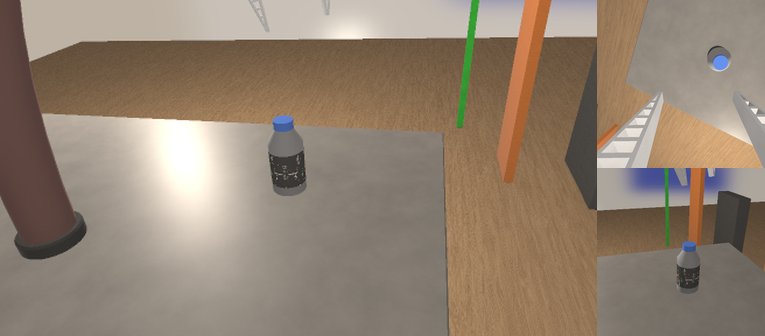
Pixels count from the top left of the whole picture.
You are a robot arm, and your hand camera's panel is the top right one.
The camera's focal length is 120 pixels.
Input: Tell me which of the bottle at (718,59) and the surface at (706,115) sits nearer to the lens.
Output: bottle at (718,59)
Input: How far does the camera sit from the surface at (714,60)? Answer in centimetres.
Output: 24.6
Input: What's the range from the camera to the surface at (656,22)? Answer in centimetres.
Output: 35.7
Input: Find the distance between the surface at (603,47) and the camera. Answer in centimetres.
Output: 145.5
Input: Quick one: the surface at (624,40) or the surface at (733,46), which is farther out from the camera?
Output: surface at (624,40)
